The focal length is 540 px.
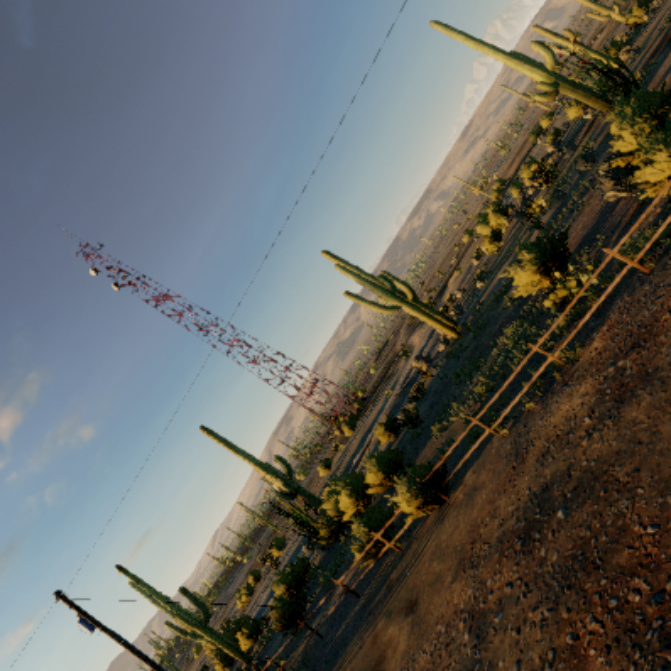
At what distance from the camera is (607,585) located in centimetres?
690

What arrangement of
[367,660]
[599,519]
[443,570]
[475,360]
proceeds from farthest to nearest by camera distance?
1. [475,360]
2. [367,660]
3. [443,570]
4. [599,519]

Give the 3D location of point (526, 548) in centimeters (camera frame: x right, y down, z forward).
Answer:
(306, 353, 939)

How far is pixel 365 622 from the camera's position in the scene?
15.4 metres

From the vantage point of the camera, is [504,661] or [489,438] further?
[489,438]

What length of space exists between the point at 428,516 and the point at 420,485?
150 cm

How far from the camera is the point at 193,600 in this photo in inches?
1111

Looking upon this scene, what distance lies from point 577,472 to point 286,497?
69.3ft

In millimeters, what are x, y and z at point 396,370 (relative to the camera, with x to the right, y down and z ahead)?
(7650, 4941, 75019)

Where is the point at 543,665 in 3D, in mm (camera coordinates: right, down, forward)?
(2489, 4064, 6987)

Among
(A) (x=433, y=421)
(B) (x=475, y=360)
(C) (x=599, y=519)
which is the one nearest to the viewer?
(C) (x=599, y=519)

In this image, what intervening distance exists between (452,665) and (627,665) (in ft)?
13.5

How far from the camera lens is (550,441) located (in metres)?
11.5

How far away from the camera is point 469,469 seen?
51.1ft

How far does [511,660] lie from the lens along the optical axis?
7.70m

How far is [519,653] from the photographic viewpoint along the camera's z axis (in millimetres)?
7630

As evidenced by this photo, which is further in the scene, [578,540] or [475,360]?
[475,360]

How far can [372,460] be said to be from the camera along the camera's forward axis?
23.4m

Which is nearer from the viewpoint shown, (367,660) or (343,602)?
(367,660)

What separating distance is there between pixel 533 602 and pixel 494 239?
1497 inches

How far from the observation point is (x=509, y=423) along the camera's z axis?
1481cm

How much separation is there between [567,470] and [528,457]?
214 centimetres

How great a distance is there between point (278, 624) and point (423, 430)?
10708 mm
